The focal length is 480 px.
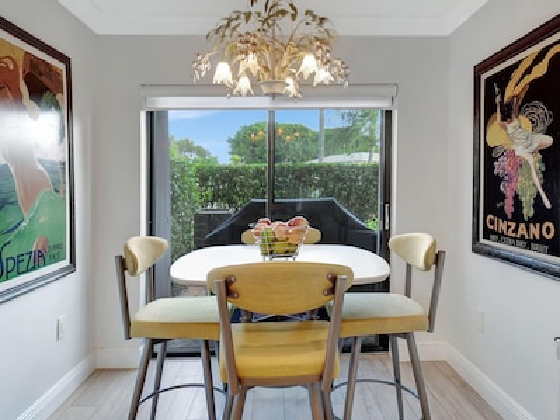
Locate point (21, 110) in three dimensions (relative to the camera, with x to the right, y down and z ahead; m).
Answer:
(-1.23, -0.47, 2.31)

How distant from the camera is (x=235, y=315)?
3.24 m

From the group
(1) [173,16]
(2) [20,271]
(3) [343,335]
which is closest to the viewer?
(3) [343,335]

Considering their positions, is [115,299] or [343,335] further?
[115,299]

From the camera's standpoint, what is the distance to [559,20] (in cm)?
204

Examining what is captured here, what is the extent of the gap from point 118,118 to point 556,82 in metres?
2.60

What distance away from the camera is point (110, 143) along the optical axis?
129 inches

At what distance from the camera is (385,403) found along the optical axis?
2.67 meters

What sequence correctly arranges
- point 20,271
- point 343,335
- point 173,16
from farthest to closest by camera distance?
point 173,16 → point 20,271 → point 343,335

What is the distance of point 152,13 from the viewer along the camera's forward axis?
3.16 m

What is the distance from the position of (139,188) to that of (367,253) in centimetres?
165

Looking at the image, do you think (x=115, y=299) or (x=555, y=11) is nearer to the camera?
(x=555, y=11)

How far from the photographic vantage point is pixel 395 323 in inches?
75.2

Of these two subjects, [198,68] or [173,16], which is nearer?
[198,68]

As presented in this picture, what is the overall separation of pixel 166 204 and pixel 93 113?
79 centimetres

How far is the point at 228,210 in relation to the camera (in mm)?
3531

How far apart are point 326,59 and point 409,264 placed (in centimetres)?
105

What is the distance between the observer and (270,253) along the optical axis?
2232 millimetres

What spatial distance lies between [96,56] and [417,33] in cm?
218

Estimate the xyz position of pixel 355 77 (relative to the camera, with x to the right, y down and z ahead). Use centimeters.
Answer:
(52, -90, 328)

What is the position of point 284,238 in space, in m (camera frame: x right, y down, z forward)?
(0.02, 0.13, 2.19)

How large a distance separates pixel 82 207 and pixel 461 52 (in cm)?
263

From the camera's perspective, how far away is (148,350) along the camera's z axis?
198 centimetres
